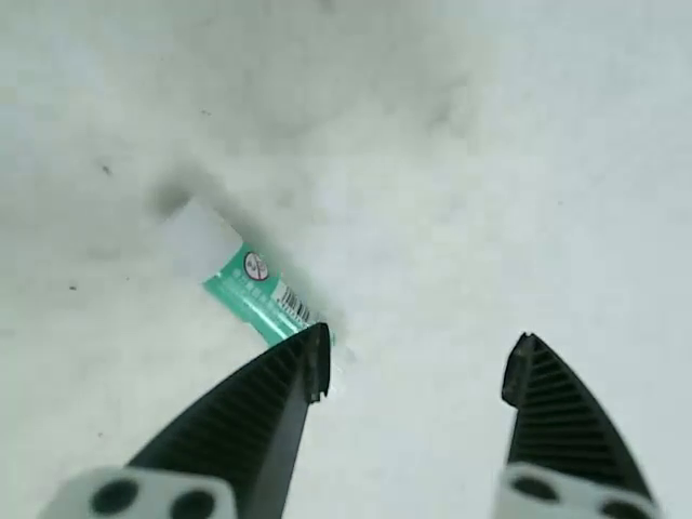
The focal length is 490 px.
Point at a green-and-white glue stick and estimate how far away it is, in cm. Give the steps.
Location: (212, 251)
Opposite edges: (216, 296), (258, 253)
Apparent size = √((258 − 216)² + (296 − 253)²) = 60 px
Actual size ≈ 2.0 cm
Distance from the camera = focal length × actual size / apparent size = 490 × 2.0 / 60 = 16.3 cm
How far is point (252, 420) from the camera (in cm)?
9.3
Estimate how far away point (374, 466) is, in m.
0.216
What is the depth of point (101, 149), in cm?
14.9
